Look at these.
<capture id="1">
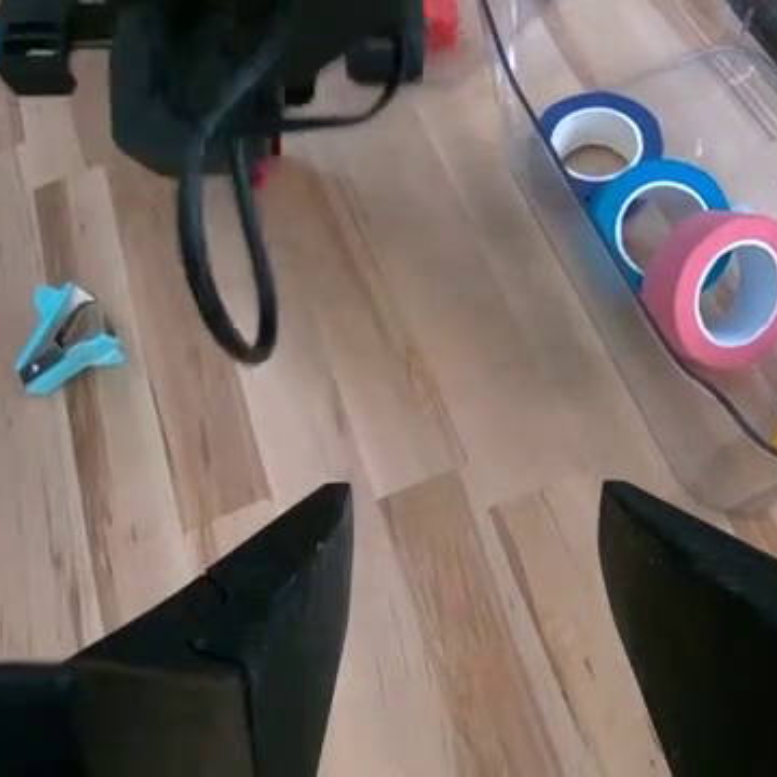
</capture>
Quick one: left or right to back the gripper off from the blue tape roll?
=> Left.
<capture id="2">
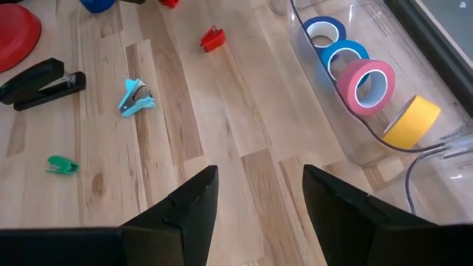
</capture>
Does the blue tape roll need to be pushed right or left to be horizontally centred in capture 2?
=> Left.
